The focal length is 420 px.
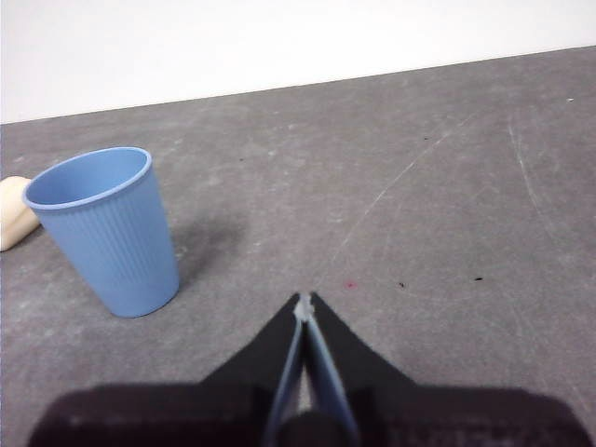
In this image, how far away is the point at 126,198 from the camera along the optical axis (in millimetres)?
262

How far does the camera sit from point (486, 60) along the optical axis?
0.678m

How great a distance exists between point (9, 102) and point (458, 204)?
841 millimetres

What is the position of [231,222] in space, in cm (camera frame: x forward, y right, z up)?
(40.3, -7.1, 0.0)

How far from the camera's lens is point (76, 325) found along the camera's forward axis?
0.315m

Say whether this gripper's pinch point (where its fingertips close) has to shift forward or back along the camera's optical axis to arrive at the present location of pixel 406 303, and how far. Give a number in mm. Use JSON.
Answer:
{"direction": "forward", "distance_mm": 149}

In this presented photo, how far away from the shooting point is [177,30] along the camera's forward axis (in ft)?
2.276

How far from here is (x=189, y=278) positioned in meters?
0.341

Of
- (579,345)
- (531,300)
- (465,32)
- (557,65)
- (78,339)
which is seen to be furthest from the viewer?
(465,32)

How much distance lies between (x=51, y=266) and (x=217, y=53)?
46.7cm

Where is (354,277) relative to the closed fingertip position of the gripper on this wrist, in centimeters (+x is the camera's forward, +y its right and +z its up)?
(17.8, 3.6, -1.6)

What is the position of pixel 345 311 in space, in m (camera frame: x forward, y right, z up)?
(0.286, 0.027, -0.061)

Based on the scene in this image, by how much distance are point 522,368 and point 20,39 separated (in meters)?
0.878

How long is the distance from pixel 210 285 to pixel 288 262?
6.3 cm

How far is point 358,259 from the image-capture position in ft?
1.076

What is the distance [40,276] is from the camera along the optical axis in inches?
14.76

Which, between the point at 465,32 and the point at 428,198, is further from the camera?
the point at 465,32

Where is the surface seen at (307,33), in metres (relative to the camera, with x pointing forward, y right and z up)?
(0.680, 0.004, 0.304)

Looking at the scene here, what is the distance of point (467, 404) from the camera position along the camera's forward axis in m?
0.055

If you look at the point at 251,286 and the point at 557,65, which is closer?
the point at 251,286

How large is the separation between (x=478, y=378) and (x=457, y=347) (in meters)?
0.022

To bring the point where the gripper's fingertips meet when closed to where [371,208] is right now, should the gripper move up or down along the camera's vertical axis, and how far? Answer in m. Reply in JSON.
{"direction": "up", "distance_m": 0.039}

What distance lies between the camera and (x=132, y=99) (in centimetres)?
77.0

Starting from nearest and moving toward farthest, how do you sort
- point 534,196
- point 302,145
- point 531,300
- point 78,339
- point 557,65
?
point 531,300, point 78,339, point 534,196, point 302,145, point 557,65

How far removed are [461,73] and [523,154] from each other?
284 mm

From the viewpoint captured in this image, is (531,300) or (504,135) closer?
(531,300)

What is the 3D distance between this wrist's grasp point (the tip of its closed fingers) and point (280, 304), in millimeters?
172
